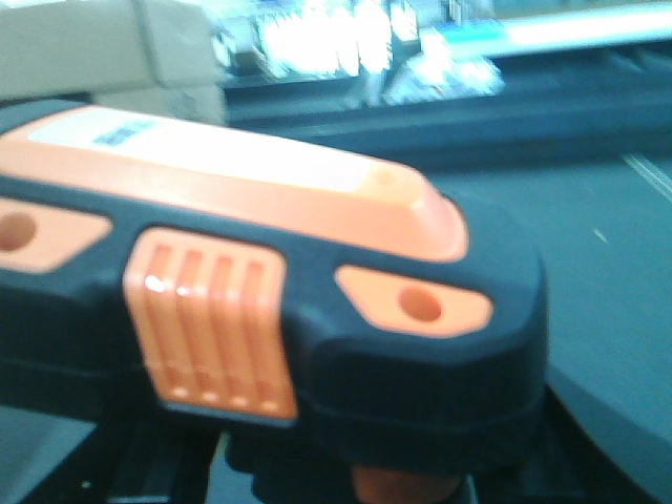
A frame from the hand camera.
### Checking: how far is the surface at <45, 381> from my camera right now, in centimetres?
Maybe 6.7 cm.

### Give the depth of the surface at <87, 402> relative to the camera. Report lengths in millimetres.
70 mm, roughly.

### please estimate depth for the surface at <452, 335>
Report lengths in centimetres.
Roughly 6.1 cm from the viewpoint.

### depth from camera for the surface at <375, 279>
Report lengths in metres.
That's 0.068 m.

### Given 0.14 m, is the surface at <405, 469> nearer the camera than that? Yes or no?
Yes

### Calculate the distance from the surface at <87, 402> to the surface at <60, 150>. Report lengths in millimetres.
It's about 36 mm.

